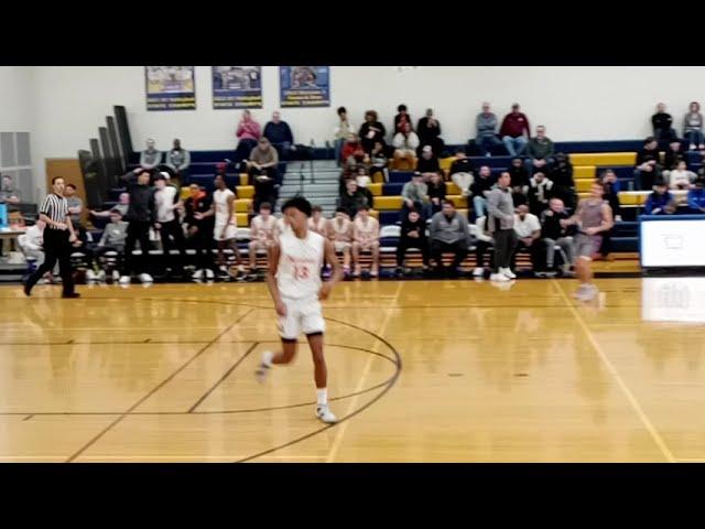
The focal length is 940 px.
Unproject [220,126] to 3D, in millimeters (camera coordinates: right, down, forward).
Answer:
(-3312, -3479, 23750)

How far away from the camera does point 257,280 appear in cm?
1747

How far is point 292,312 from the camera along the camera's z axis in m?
7.85

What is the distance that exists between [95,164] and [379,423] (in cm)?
1619

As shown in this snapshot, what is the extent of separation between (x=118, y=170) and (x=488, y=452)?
18.1m

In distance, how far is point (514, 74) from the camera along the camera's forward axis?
23141mm

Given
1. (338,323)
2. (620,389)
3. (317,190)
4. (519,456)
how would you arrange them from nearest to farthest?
(519,456), (620,389), (338,323), (317,190)

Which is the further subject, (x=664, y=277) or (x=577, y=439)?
(x=664, y=277)

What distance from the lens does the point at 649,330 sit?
1155 cm

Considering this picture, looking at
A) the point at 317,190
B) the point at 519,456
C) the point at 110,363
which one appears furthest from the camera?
the point at 317,190

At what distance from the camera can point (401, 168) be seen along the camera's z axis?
72.3 ft

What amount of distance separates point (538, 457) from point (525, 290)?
8.77m

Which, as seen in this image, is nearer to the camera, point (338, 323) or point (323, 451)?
point (323, 451)

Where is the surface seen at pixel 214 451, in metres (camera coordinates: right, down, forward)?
(-1.04, 1.40, 7.07)

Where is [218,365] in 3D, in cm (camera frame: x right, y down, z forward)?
(-144, 108, 1016)

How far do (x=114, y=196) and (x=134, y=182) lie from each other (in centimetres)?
458

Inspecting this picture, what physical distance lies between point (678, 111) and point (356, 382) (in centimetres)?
1649

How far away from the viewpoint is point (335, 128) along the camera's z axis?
23.3 meters

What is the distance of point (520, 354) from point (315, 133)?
1410 centimetres

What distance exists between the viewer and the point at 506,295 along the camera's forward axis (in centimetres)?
1478

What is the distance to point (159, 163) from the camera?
22906 mm

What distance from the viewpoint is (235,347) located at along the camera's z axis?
11.1m
